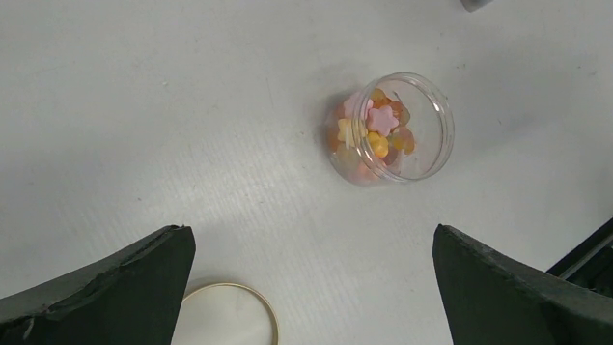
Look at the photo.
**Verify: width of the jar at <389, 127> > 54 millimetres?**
yes

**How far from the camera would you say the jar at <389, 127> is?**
319 millimetres

